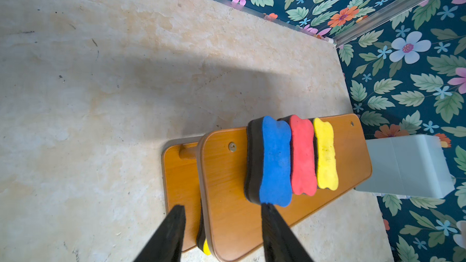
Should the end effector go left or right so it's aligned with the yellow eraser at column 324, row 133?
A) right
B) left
A) right
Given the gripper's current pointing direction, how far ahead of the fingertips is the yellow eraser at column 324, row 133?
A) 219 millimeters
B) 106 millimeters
B) 106 millimeters
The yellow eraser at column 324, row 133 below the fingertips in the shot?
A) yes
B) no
B) no
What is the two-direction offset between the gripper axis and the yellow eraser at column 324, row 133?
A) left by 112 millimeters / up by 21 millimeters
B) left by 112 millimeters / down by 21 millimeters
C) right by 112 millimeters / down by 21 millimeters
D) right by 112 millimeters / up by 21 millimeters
C) right by 112 millimeters / down by 21 millimeters
